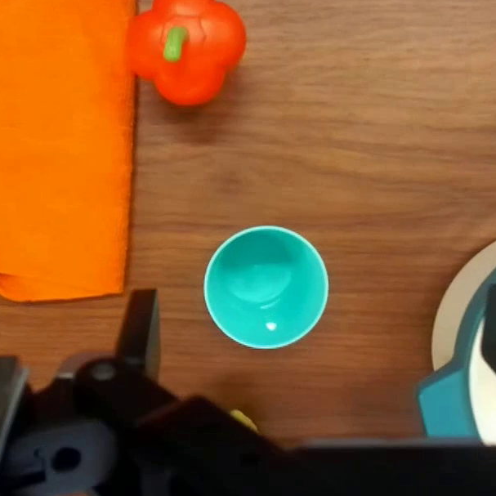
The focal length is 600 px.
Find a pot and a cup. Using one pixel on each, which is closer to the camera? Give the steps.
Pot: pixel (453, 321), depth ≈ 28.1 cm
Cup: pixel (266, 288), depth ≈ 31.3 cm
Compare the depths: 28.1 < 31.3
Closer to the camera: pot
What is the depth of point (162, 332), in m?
0.317
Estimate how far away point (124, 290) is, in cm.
31.6
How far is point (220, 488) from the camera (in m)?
0.080
